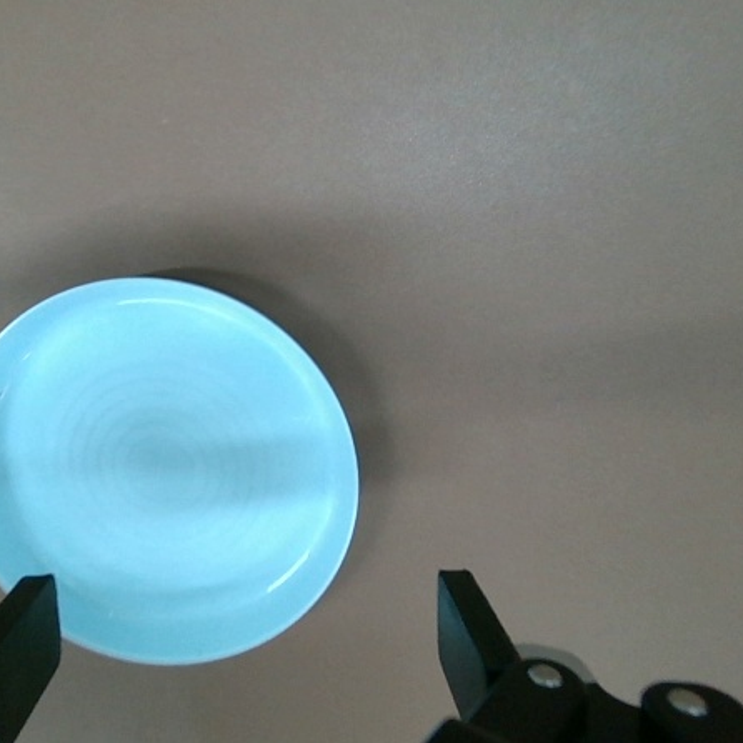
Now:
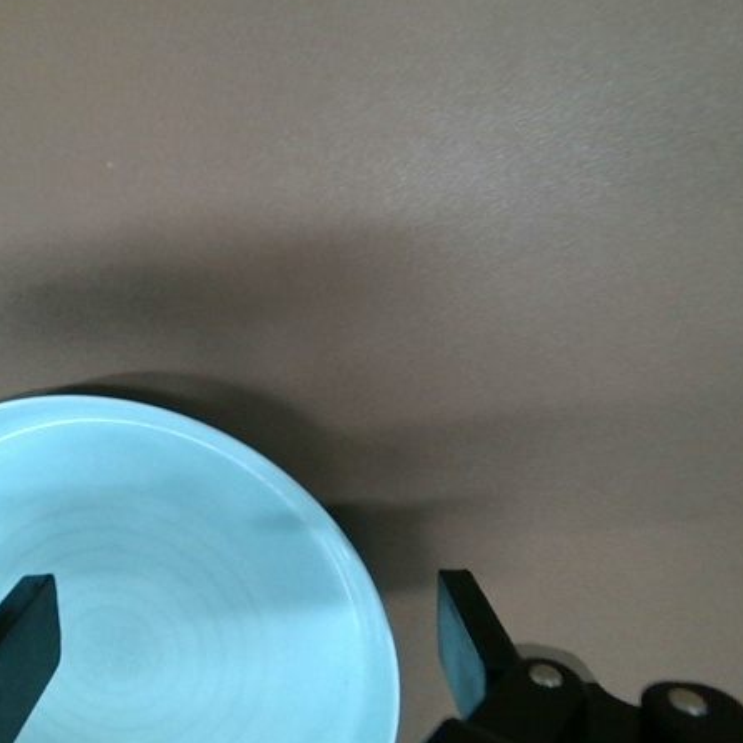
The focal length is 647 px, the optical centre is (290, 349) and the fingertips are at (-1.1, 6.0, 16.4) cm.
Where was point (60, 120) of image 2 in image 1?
[129, 86]
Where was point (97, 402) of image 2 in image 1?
[166, 283]
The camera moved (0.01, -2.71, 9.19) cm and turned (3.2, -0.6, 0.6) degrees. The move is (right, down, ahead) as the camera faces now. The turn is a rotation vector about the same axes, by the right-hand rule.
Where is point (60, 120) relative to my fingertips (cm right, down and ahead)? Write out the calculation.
Same point in image 1: (129, 86)
Lens distortion: small
Without the rotation = (129, 86) rotated by (-3.2, 0.6, -0.6) degrees = (137, 129)
Disparity in x = 137 - 60 = 77 px
Pixels from centre = 137 - 290 = -153 px
Depth = (focal length * move right - pixels from centre * move ahead) / disparity = (647 * 0.01 - (-153) * 9.19) / 77 = (6.47 - (-1406.07)) / 77 = 1412.54 / 77 = 18.3 cm
Right of the camera = (x - centre x) * depth / focal length = (60 - 290) * 18.3 / 647 = -6.5 cm
Down from the camera = (y - centre y) * depth / focal length = (120 - 349) * 18.3 / 647 = -6.5 cm
From the fingertips = (right, down, depth) - fingertips = (-6.5, -6.5, 18.3) - (-1.1, 6.0, 16.4) = (-5.4, -12.5, 1.9) cm
Between the fingers? no
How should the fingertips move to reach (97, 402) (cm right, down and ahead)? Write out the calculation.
Same point in image 1: (166, 283)
Lens distortion: small
Without the rotation = (166, 283) rotated by (-3.2, 0.6, -0.6) degrees = (173, 321)
Disparity in y = 321 - 402 = -81 px
Pixels from centre = 321 - 349 = -28 px
Depth = (focal length * move down - pixels from centre * move ahead) / disparity = (647 * (-2.71) - (-28) * 9.19) / (-81) = (-1753.37 - (-257.32)) / (-81) = -1496.05 / (-81) = 18.5 cm
Right of the camera = (x - centre x) * depth / focal length = (97 - 290) * 18.5 / 647 = -5.5 cm
Down from the camera = (y - centre y) * depth / focal length = (402 - 349) * 18.5 / 647 = 1.5 cm
From the fingertips = (right, down, depth) - fingertips = (-5.5, 1.5, 18.5) - (-1.1, 6.0, 16.4) = (-4.4, -4.5, 2.1) cm
Between the fingers? no
